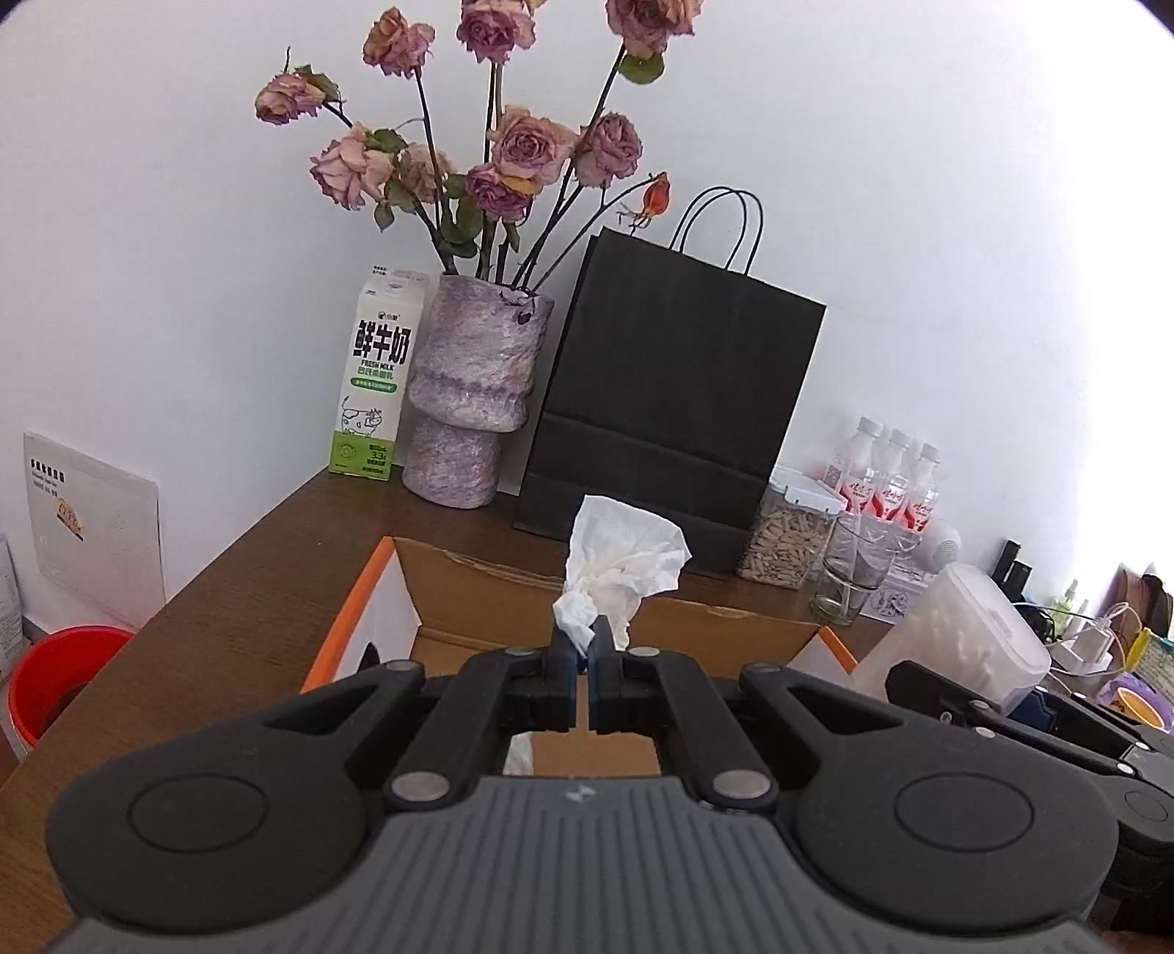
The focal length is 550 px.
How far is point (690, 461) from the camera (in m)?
0.566
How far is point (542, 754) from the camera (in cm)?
29.1
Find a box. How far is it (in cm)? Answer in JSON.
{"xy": [385, 332], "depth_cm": 53.1}
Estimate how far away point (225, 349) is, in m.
0.617
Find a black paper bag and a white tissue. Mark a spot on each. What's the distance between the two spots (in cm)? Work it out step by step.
Black paper bag: at (682, 362), depth ≈ 54.0 cm
White tissue: at (629, 555), depth ≈ 16.9 cm
Gap across the image ≈ 17.3 cm
Depth gap = 54.0 − 16.9 = 37.1 cm
Distance = √(gap across the image² + depth gap²) = √(17.3² + 37.1²) = 40.9 cm
